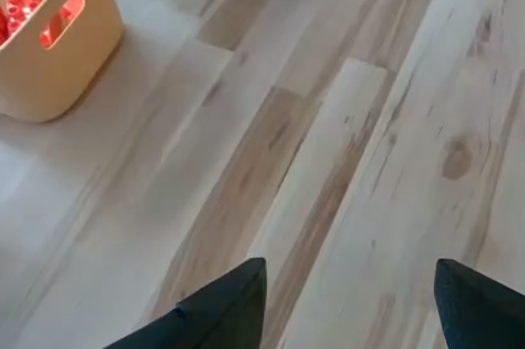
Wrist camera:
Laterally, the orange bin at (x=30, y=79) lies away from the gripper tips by 20.4 cm left.
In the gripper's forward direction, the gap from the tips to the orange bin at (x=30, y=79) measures 17.8 cm.
